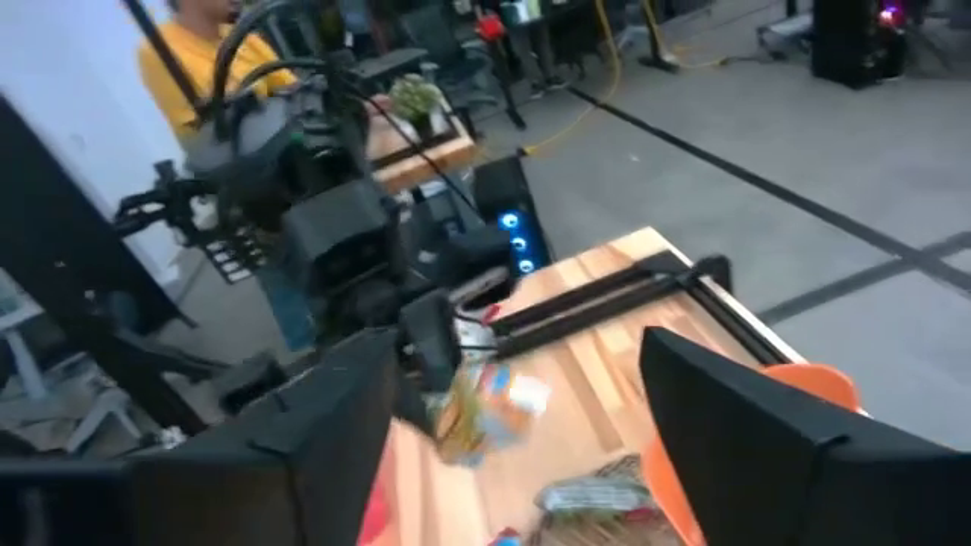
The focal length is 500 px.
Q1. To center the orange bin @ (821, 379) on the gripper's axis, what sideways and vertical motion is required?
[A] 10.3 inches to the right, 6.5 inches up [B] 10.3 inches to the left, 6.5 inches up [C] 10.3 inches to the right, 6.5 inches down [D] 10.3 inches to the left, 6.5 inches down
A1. [C]

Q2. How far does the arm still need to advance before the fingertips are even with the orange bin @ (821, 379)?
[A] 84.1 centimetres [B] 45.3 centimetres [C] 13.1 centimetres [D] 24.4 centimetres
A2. [D]

